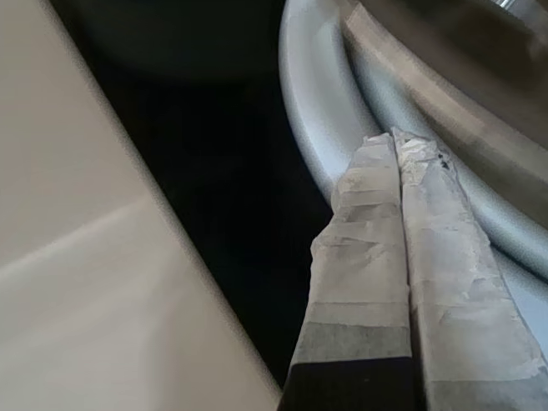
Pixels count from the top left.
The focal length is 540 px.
- distance camera point 179,312
I need it in metres.
- The range from the camera to point 179,312 is 0.268 m.
- How far is point 157,137 from where the picture was taken, in metres?
- Relative to the camera, point 157,137 sits at a depth of 0.337 m.
- What is the direct line distance between point 111,373 and point 278,235, in metres?
- The direct distance between point 111,373 and point 278,235 works out to 0.099 m.
- Give the depth of point 278,235 relative to the camera. I need it in metres.
- Point 278,235 is at a depth of 0.282 m.
- I want to know how far point 250,312 is from the camera. I need it in metres.
- From the viewpoint of this photo, point 250,312 is 0.261 m away.
- How far is point 193,324 from where the picture was taken, in metres?
- From the lens, point 193,324 is about 0.263 m away.
